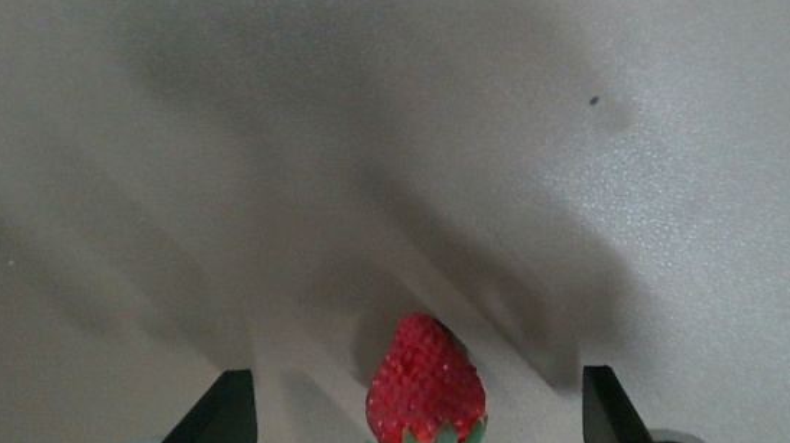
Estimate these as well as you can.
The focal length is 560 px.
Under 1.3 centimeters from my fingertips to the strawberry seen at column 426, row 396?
no
